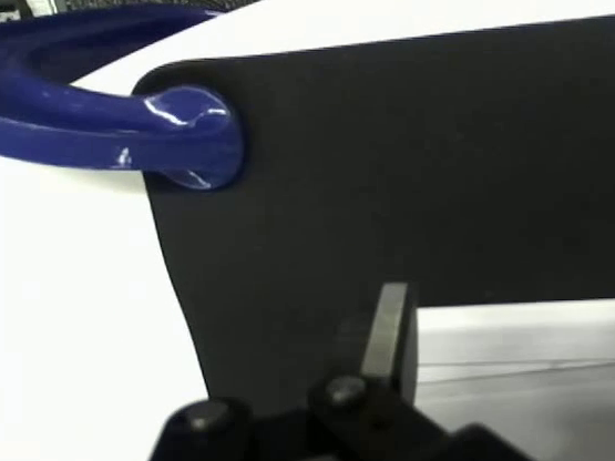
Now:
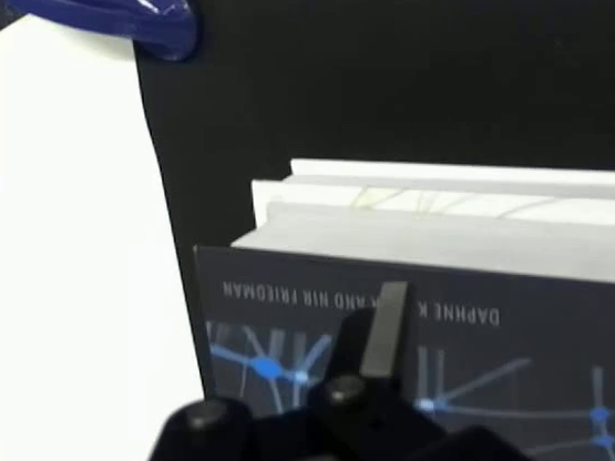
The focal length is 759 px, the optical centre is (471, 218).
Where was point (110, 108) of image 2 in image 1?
[109, 259]
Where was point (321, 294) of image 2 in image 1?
out of view
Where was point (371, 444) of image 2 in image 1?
on the gripper
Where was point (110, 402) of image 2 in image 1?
out of view
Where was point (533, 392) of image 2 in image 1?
out of view
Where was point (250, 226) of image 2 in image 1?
hidden
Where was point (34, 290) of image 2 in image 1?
out of view
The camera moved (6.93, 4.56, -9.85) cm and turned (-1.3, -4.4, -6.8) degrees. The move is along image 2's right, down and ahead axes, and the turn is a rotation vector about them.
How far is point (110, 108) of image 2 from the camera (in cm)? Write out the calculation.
In image 1: (109, 259)
Lens distortion: small
With the camera's turn undone = (109, 259) rotated by (1.3, 4.4, 6.8) degrees = (177, 202)
Disparity in y = 202 − 108 = 94 px
Pixels from centre = 202 − 218 = -16 px
Depth = (focal length × move down − pixels from centre × move ahead) ÷ disparity = (759 × 4.56 − (-16) × (-9.85)) ÷ 94 = (3461.04 − 157.6) ÷ 94 = 3303.44 ÷ 94 = 35.1 cm
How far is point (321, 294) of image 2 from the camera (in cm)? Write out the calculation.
In image 1: out of view, so can't triangulate
Depth ≈ 25.1 cm
